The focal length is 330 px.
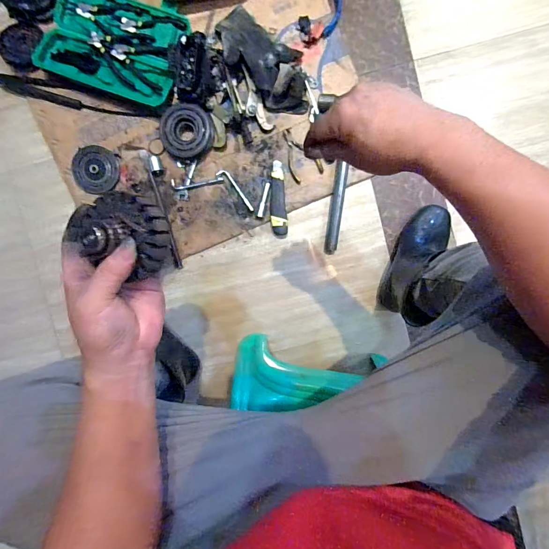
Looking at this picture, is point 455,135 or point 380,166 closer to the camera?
point 455,135

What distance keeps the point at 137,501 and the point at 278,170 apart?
63.9cm

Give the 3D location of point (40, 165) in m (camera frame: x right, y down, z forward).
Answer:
(-0.603, -0.281, 0.857)

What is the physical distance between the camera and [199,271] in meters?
0.779

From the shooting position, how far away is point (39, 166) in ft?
2.815

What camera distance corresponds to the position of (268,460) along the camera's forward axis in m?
0.394

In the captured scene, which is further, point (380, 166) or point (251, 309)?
point (251, 309)

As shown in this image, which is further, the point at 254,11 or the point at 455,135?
the point at 254,11

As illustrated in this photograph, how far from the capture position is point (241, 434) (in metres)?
0.408

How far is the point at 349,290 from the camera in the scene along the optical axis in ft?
2.573

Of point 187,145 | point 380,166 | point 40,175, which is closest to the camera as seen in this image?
point 380,166

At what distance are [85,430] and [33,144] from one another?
0.834 metres

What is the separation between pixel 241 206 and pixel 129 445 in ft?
1.819

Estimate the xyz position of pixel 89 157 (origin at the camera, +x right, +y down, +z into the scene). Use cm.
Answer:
(-42.6, -26.9, 76.7)

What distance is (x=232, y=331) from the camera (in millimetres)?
787

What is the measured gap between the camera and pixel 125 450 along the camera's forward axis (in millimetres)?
302

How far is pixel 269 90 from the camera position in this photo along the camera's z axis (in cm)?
71.9

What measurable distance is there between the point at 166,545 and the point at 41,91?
3.025ft

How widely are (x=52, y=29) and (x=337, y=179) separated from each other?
72.2 cm

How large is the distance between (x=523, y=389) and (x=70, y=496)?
0.425 meters

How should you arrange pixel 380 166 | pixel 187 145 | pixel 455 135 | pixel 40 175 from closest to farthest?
1. pixel 455 135
2. pixel 380 166
3. pixel 187 145
4. pixel 40 175

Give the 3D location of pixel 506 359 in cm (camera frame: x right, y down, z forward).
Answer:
(22.2, 8.1, 31.9)

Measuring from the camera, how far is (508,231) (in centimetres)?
27.9
